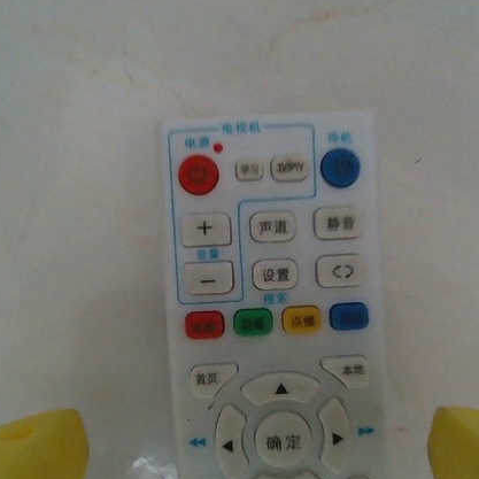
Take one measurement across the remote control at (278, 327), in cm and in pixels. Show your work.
Real size ≈ 4.5 cm
Edge pixels: (167, 333), (382, 323)
Size in pixels = √((382 − 167)² + (333 − 323)²) = 215 px
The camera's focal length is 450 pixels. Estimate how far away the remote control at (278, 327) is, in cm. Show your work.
Distance = focal length × real size / size in pixels = 450 × 4.5 / 215 = 9.4 cm
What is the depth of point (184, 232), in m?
0.092
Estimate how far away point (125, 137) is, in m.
0.109
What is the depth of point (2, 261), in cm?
11.2
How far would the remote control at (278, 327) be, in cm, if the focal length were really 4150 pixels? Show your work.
Distance = focal length × real size / size in pixels = 4150 × 4.5 / 215 = 86.9 cm
